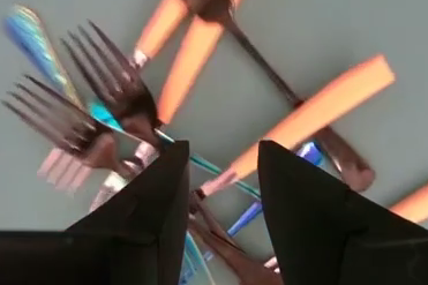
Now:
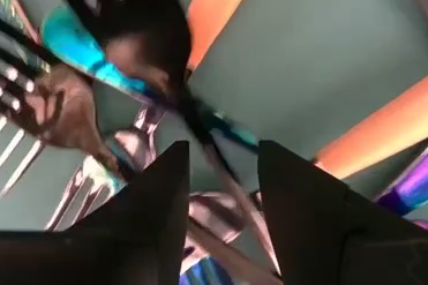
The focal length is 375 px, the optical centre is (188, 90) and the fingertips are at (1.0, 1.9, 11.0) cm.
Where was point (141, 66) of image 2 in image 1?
[135, 125]
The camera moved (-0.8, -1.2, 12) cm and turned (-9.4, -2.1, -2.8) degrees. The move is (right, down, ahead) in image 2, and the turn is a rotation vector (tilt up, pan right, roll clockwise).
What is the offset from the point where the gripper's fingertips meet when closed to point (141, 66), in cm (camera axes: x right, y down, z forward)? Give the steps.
Match in image 1: (135, 125)
Lens distortion: small, but the parallax is too slight for a reliable depth
Depth ≈ 11.0 cm
Right of the camera = (x − centre x) × depth ÷ focal length = (141 − 188) × 11.0 ÷ 375 = -1.4 cm
Down from the camera = (y − centre y) × depth ÷ focal length = (66 − 90) × 11.0 ÷ 375 = -0.7 cm
Offset = (right, down, depth) − fingertips = (-1.4, -0.7, 11.0) − (1.0, 1.9, 11.0) = (-2.4, -2.6, 0.0) cm
Would the fingertips close on that exact spot? no
